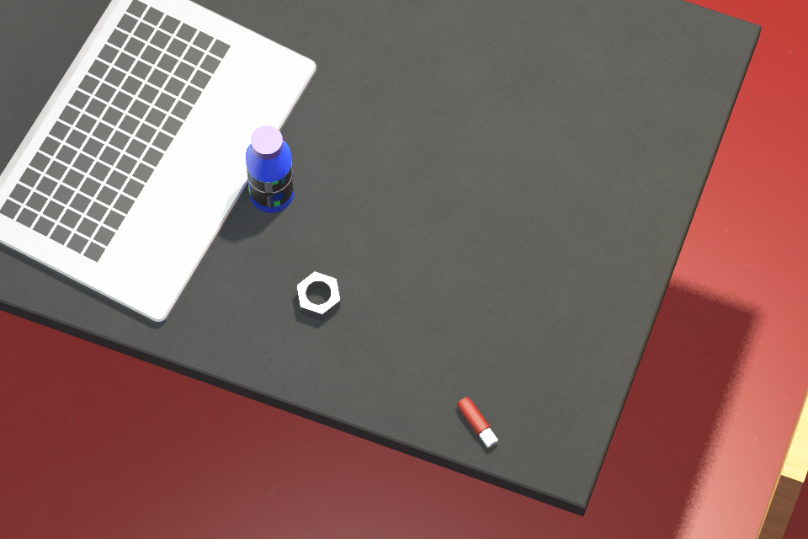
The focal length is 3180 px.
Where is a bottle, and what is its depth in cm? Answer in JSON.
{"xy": [269, 170], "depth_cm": 302.2}
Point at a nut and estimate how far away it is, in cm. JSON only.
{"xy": [314, 284], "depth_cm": 306.9}
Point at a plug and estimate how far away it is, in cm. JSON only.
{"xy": [476, 422], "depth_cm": 301.6}
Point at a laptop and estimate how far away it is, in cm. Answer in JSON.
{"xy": [130, 137], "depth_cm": 312.7}
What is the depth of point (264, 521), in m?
3.628
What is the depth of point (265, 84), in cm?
314.9
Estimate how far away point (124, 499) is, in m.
3.638
